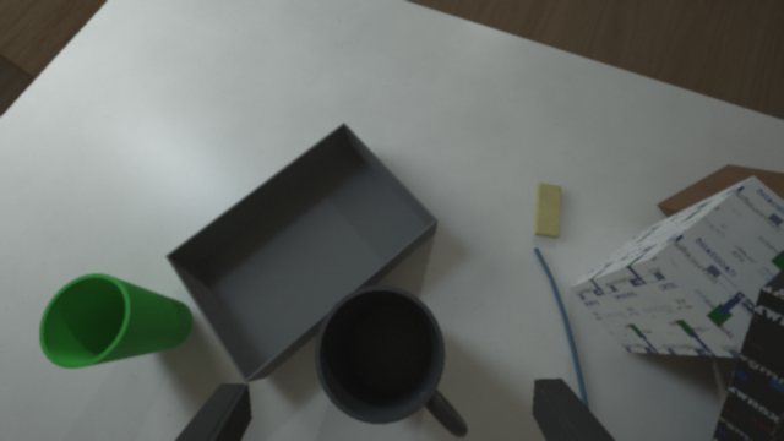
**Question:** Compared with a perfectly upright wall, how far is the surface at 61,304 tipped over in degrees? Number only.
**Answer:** 7

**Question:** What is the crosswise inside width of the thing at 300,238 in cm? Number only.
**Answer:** 13.1

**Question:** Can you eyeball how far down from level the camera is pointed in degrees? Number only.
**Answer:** 71

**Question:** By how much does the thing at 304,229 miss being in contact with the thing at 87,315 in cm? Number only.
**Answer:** 1.8

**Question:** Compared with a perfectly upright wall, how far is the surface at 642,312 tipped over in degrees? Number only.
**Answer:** 0

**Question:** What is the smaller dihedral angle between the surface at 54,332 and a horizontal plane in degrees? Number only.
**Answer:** 84

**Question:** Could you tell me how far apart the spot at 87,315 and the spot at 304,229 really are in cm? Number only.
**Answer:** 18.3

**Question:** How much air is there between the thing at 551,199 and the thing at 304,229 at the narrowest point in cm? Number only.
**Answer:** 9.3

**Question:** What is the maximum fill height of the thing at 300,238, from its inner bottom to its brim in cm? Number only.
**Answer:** 3.9

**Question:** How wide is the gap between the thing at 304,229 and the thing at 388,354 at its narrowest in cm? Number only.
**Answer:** 1.4

